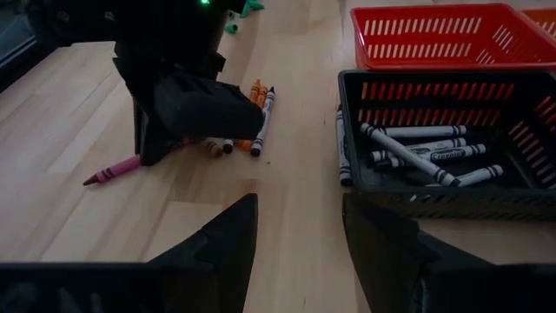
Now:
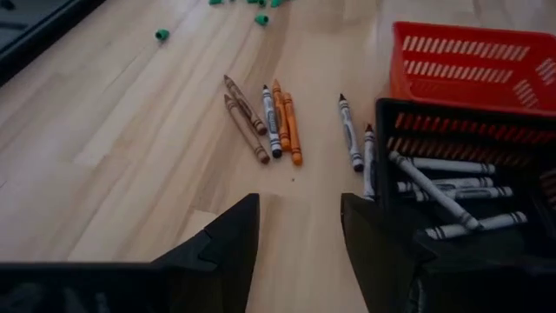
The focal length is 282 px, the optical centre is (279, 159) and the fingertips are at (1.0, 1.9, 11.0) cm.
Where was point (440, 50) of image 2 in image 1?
[399, 31]
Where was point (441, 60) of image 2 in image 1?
[402, 41]
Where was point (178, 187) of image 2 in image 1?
[154, 183]
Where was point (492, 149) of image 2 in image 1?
[459, 110]
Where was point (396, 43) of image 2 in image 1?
[357, 28]
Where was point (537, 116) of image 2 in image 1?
[494, 69]
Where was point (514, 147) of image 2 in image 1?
[481, 105]
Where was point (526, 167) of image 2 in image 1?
[495, 124]
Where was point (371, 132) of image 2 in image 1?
[341, 110]
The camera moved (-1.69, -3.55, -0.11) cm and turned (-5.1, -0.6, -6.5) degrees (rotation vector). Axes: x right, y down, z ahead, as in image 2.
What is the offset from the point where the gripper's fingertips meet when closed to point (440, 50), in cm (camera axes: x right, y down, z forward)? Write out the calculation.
In image 1: (399, 31)
Lens distortion: small
With the camera's turn undone = (399, 31) rotated by (5.1, 0.6, 6.5) degrees = (424, 14)
Disparity in y = 14 - 50 = -36 px
Pixels from centre = 14 - 159 = -145 px
Depth = (focal length * move down - pixels from centre * move ahead) / disparity = (282 * (-3.55) - (-145) * (-0.11)) / (-36) = (-1001.1 - 15.95) / (-36) = -1017.05 / (-36) = 28.3 cm
Right of the camera = (x - centre x) * depth / focal length = (440 - 279) * 28.3 / 282 = 16.2 cm
Down from the camera = (y - centre y) * depth / focal length = (50 - 159) * 28.3 / 282 = -10.9 cm
From the fingertips = (right, down, depth) - fingertips = (16.2, -10.9, 28.3) - (1.0, 1.9, 11.0) = (15.2, -12.8, 17.3) cm
Between the fingers? no
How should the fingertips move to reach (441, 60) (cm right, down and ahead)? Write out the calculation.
In image 1: (402, 41)
Lens distortion: small
With the camera's turn undone = (402, 41) rotated by (5.1, 0.6, 6.5) degrees = (425, 26)
Disparity in y = 26 - 60 = -34 px
Pixels from centre = 26 - 159 = -133 px
Depth = (focal length * move down - pixels from centre * move ahead) / disparity = (282 * (-3.55) - (-133) * (-0.11)) / (-34) = (-1001.1 - 14.63) / (-34) = -1015.73 / (-34) = 29.9 cm
Right of the camera ≈ 17.3 cm
Down from the camera ≈ -10.6 cm
From the fingertips = (right, down, depth) - fingertips = (17.3, -10.6, 29.9) - (1.0, 1.9, 11.0) = (16.3, -12.5, 18.9) cm
Between the fingers? no
